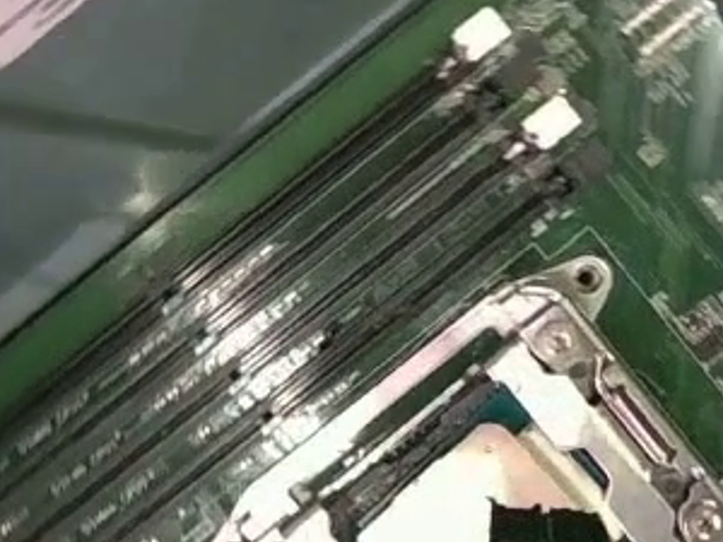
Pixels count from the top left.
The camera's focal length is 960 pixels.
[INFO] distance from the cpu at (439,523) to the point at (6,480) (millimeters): 88
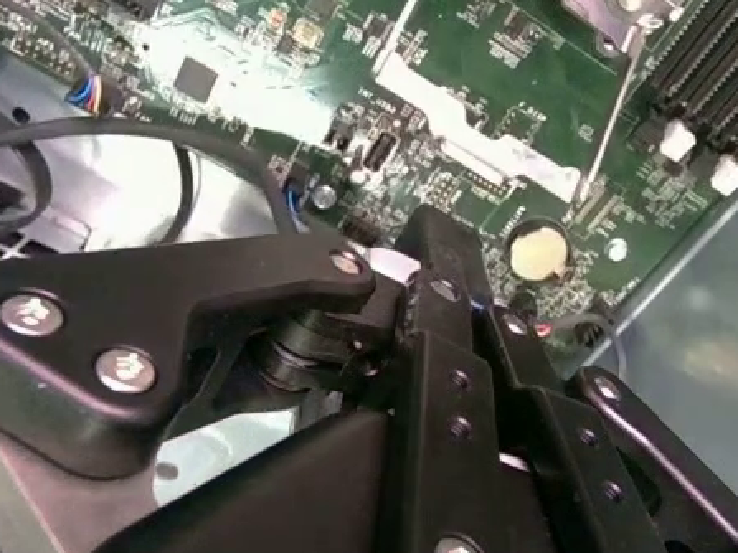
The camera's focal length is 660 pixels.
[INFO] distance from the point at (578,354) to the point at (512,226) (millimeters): 58
